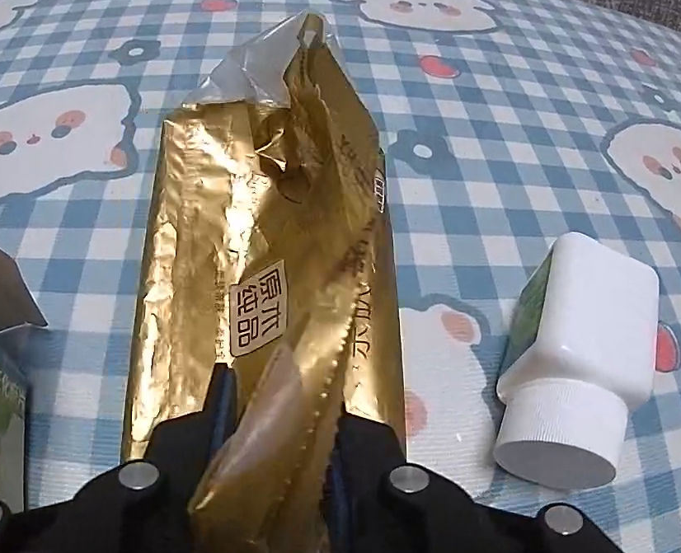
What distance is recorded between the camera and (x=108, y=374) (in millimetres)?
144

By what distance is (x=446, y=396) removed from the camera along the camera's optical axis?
0.156m

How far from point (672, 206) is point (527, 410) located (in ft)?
0.588

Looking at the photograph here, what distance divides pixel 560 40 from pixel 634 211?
0.167 meters

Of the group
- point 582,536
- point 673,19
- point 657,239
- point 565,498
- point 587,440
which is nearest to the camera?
point 582,536

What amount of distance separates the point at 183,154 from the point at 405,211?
8.9 cm

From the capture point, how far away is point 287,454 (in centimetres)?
7.9

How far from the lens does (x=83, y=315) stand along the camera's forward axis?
0.154 m

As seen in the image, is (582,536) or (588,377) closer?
(582,536)

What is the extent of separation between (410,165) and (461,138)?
36mm

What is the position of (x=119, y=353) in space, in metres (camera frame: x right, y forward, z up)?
(-0.069, 0.149, -0.025)

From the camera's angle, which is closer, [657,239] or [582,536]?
[582,536]

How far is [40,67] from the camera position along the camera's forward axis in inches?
9.13

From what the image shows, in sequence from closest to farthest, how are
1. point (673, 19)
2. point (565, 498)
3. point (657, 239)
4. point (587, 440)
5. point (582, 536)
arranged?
point (582, 536), point (587, 440), point (565, 498), point (657, 239), point (673, 19)

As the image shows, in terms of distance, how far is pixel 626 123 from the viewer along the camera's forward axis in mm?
266

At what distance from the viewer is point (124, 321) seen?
6.11 inches

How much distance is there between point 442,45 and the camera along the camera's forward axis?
0.281m

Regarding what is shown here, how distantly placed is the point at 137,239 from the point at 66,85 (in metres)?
0.120

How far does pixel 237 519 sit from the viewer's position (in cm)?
7.3

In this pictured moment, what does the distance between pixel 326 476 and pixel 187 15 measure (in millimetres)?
287

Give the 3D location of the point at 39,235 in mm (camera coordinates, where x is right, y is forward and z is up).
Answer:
(-115, 169, 15)

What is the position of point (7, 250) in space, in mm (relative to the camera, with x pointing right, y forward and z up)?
(-126, 164, 9)

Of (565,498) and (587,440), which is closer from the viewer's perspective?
(587,440)
